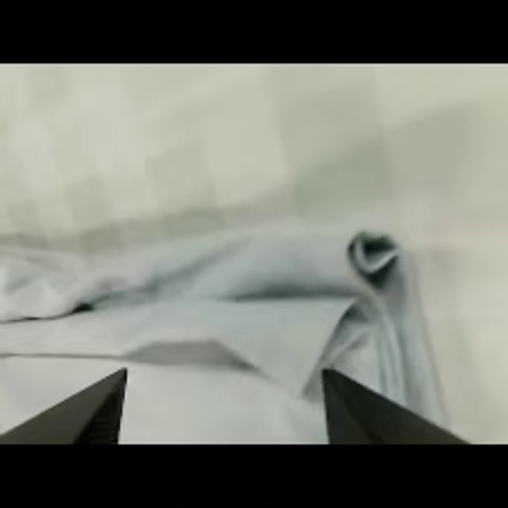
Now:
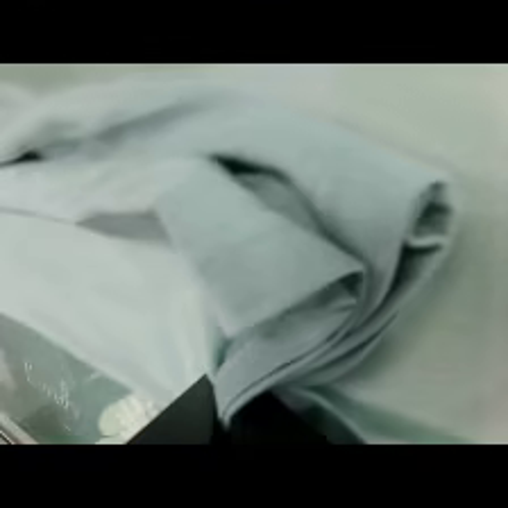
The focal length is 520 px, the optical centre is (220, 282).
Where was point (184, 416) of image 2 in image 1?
on the gripper
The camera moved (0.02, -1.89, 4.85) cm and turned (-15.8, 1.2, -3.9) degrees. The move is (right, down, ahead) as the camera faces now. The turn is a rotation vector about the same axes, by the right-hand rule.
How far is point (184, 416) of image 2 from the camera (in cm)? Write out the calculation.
Match in image 1: it moves with the camera, so can't triangulate
Estimated depth ≈ 14.7 cm
